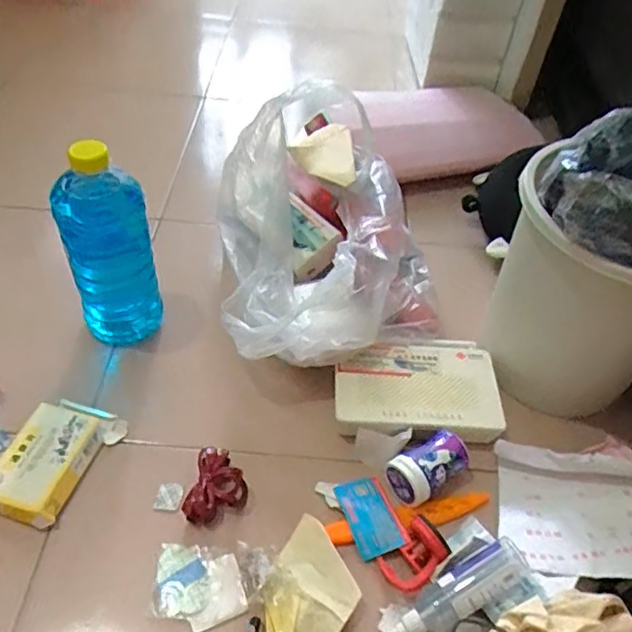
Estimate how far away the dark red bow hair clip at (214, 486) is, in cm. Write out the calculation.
Opposite edges: (207, 446), (207, 525)
True size ≈ 8.3 cm
Apparent size = 525 - 446 = 79 px
Focal length ≈ 590 px
Distance from the camera = focal length * true size / apparent size = 590 * 8.3 / 79 = 62.0 cm
